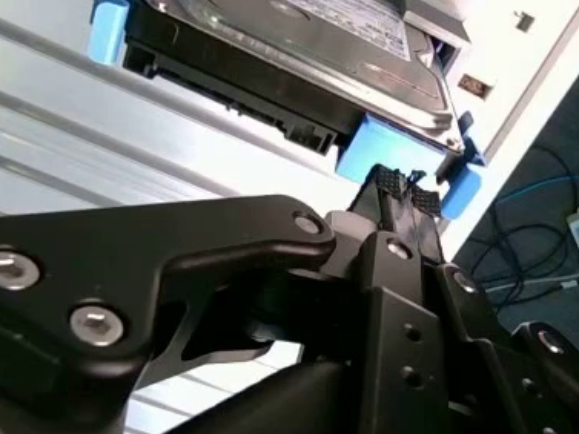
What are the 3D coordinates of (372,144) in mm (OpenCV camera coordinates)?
(24, -20, 173)

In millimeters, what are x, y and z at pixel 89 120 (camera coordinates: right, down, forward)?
(-110, -53, 357)

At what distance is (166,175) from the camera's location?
36.9 cm

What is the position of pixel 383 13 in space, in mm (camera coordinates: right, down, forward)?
(40, -87, 261)

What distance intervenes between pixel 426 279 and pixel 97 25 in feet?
0.338

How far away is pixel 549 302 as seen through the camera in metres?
1.347

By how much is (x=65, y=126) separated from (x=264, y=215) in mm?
282

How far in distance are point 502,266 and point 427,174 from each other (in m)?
1.233

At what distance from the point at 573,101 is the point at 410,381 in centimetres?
118.4

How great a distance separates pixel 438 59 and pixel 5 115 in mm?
243

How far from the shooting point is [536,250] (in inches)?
50.76

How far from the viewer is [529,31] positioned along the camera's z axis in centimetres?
30.2

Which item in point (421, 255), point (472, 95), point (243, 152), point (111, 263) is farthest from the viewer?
point (243, 152)

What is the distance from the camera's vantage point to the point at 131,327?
76mm

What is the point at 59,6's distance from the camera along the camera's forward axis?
12.87 inches

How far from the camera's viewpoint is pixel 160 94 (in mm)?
344

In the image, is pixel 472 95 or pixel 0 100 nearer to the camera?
pixel 472 95

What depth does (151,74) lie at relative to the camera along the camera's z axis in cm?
17.5

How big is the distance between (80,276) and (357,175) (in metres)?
0.111

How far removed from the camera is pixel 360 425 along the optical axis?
71mm

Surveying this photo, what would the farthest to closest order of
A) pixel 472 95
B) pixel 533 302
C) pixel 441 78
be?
pixel 533 302 > pixel 472 95 > pixel 441 78

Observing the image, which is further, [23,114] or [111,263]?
[23,114]

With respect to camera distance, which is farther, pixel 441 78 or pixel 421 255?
pixel 441 78
